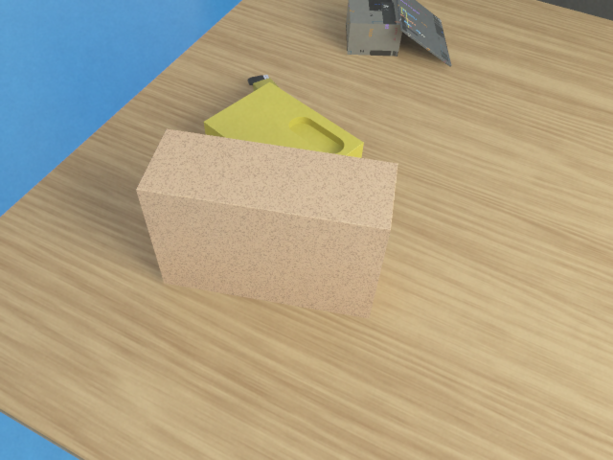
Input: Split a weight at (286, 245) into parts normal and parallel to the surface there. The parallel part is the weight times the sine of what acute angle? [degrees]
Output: 90
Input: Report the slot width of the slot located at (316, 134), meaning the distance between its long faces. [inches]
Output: 1.5
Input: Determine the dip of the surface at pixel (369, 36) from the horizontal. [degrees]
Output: 90
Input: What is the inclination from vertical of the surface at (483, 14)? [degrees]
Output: 90
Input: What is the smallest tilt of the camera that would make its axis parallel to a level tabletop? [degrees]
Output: 52
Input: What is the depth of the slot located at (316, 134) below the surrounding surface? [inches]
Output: 0.5
